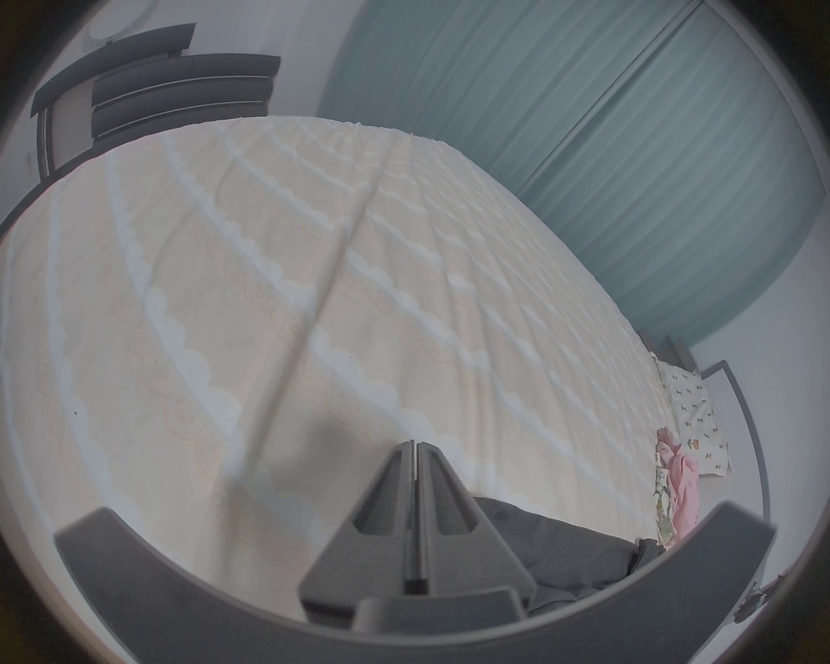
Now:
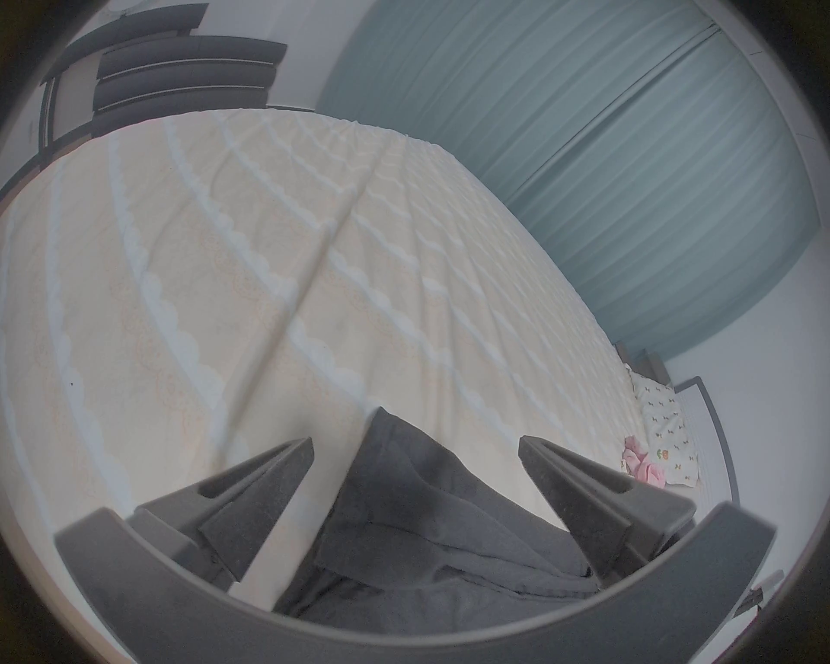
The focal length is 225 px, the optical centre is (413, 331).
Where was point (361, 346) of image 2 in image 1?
[390, 353]
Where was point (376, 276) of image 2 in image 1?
[400, 276]
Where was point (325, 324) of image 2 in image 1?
[350, 332]
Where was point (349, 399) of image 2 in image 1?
[383, 414]
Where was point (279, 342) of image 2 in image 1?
[300, 355]
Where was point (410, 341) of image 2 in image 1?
[443, 344]
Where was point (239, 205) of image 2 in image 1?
[246, 211]
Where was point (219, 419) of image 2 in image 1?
[237, 447]
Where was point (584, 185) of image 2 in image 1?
[594, 170]
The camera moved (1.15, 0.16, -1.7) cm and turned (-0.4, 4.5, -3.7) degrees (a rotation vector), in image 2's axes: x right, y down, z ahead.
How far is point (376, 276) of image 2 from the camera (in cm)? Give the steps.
Match in image 1: (400, 276)
Lens distortion: small
With the camera's turn undone = (400, 276) rotated by (0.4, -4.5, 3.7) degrees = (386, 273)
Shift in x = 386 - 376 = 10 px
Pixels from centre = 386 - 413 = -27 px
Depth = (focal length * move right - pixels from centre * move ahead) / shift = (225 * 1.15 - (-27) * (-1.7)) / 10 = (258.75 - 45.9) / 10 = 212.85 / 10 = 21.3 cm
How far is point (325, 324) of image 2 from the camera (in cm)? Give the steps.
Match in image 1: (350, 332)
Lens distortion: small
With the camera's turn undone = (350, 332) rotated by (0.4, -4.5, 3.7) degrees = (331, 326)
Shift in x = 331 - 325 = 6 px, too small to triangulate
Depth by eye ~ 15.8 cm
